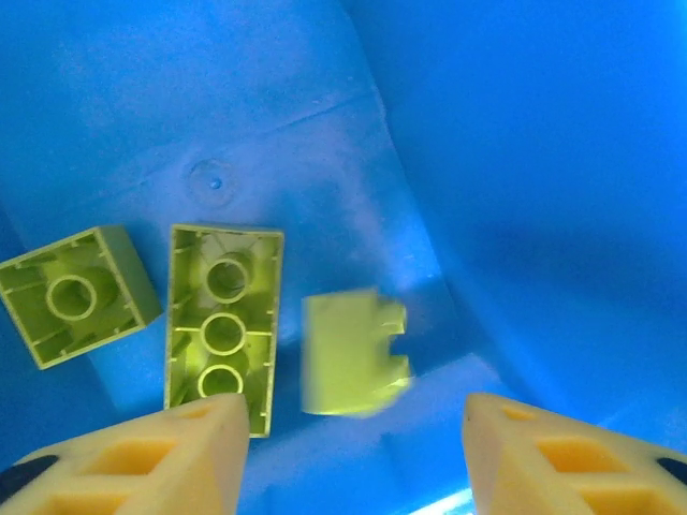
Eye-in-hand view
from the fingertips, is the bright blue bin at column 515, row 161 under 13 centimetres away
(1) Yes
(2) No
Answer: 1
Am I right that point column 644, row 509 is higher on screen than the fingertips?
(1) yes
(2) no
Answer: 2
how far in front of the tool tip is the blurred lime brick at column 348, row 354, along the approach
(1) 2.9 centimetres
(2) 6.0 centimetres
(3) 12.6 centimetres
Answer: 1
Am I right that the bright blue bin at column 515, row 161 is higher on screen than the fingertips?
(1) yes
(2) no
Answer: 1
